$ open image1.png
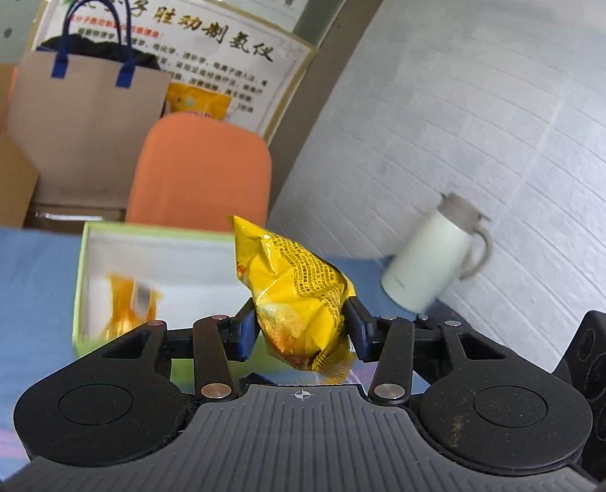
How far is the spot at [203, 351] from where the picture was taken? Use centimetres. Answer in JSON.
{"result_cm": 7.9}
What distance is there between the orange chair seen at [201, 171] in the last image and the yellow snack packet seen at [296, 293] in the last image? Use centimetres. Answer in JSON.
{"result_cm": 59.7}
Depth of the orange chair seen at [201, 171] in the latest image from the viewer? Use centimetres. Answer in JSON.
{"result_cm": 65.0}
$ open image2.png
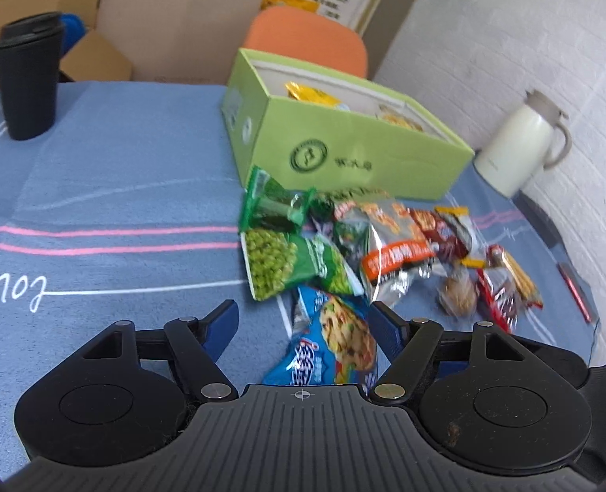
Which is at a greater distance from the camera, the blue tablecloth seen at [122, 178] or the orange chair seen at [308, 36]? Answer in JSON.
{"result": "orange chair"}
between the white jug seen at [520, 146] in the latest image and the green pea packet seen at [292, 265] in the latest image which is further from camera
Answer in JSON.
{"result": "white jug"}
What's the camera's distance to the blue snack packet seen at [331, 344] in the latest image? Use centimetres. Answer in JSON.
{"result_cm": 15.4}
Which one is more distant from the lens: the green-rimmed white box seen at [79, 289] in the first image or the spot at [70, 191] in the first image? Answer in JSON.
{"result": "spot at [70, 191] in the first image"}
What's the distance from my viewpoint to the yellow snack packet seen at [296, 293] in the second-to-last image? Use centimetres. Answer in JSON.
{"result_cm": 13.8}
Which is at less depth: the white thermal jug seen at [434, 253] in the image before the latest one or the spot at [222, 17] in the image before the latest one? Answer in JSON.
{"result": "white thermal jug seen at [434, 253] in the image before the latest one"}
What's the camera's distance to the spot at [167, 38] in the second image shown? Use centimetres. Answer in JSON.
{"result_cm": 53.3}
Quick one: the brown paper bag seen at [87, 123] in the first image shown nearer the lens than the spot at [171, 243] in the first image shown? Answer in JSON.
{"result": false}
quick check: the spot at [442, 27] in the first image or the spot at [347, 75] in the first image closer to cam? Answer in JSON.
{"result": "spot at [442, 27] in the first image"}
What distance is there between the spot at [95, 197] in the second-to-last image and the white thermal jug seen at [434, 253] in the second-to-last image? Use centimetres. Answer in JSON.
{"result_cm": 82.2}
